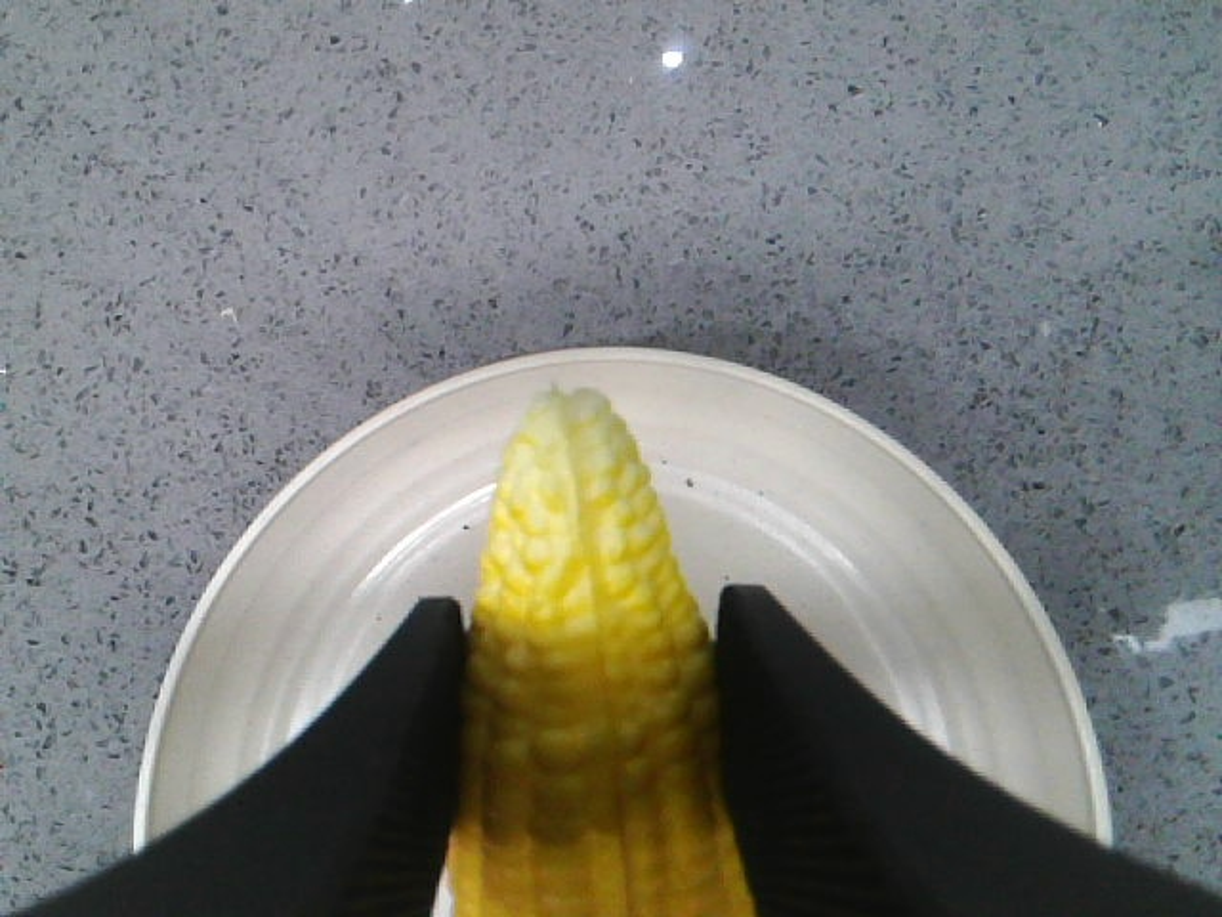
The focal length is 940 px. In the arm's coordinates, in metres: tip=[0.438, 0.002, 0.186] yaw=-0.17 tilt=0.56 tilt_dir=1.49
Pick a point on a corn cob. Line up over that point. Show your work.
Corn cob: pixel (592, 810)
Going straight down, the gripper lands at: (592, 656)
Gap right in the picture ≈ 0.001 m
Gap up in the picture ≈ -0.015 m
Picture right, in the arm's axes = (cos(yaw), sin(yaw)) = (cos(-0.17), sin(-0.17)) = (0.986, -0.169)
Picture up, in the arm's axes = (-sin(yaw), cos(yaw)) = (0.169, 0.986)
Move = gap right · picture right + gap up · picture up = 0.001 · (0.986, -0.169) + (-0.015) · (0.169, 0.986) = (-0.002, -0.015) m
Target = tip + move = (0.438, 0.002) + (-0.002, -0.015) = (0.436, -0.013) m
Distance to move = √((-0.002)² + (-0.015)²) = 0.015 m
Already lined up (within 0.02 m)? 0.015 < 0.02, so yes
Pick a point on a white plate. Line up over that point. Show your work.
White plate: pixel (787, 495)
Going straight down, the gripper lands at: (592, 656)
Gap right in the picture ≈ 0.041 m
Gap up in the picture ≈ 0.030 m
Picture right, in the arm's axes = (cos(yaw), sin(yaw)) = (cos(-0.17), sin(-0.17)) = (0.986, -0.169)
Picture up, in the arm's axes = (-sin(yaw), cos(yaw)) = (0.169, 0.986)
Move = gap right · picture right + gap up · picture up = 0.041 · (0.986, -0.169) + 0.030 · (0.169, 0.986) = (0.045, 0.023) m
Target = tip + move = (0.438, 0.002) + (0.045, 0.023) = (0.483, 0.025) m
Distance to move = √(0.045² + 0.023²) = 0.051 m
Already lined up (within 0.02 m)? 0.051 ≥ 0.02, so no
